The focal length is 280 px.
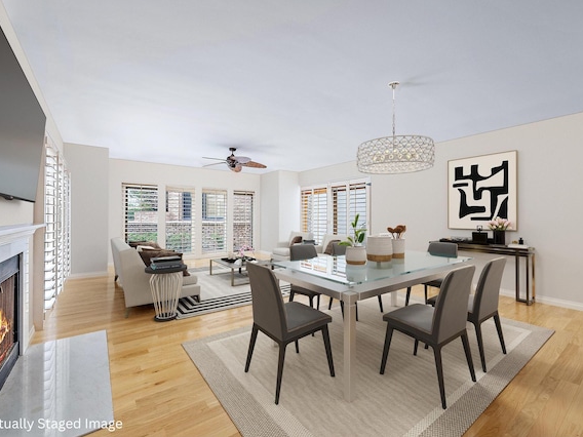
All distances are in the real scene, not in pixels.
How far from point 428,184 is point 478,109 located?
1.74 meters

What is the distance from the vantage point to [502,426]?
158cm

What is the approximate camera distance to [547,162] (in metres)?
3.63

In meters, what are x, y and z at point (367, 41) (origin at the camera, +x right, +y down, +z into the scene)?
(0.56, -1.31, 2.05)

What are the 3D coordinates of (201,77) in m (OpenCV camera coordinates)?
(-0.84, -1.32, 2.59)

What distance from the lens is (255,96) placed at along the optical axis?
3007 mm

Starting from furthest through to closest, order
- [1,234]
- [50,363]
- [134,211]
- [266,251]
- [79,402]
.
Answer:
1. [266,251]
2. [134,211]
3. [50,363]
4. [79,402]
5. [1,234]

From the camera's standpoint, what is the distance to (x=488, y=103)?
3097 mm

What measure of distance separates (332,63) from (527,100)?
7.56ft

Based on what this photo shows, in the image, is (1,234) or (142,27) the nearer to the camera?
(1,234)

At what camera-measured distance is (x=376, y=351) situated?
244 cm

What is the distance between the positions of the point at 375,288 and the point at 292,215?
6.21 meters

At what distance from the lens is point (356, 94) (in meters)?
2.93

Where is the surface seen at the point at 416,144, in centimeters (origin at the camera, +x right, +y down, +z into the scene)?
(116, -70, 259)

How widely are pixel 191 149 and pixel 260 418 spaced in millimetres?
4699

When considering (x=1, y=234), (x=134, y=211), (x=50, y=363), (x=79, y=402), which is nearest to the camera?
(x=1, y=234)

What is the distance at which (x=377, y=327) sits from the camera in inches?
116

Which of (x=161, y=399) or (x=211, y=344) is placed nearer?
(x=161, y=399)

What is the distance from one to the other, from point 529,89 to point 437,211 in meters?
2.32

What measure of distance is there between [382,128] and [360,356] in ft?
10.0

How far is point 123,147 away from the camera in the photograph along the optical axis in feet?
17.2

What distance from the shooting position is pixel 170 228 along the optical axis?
7.09 metres

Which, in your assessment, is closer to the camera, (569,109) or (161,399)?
(161,399)
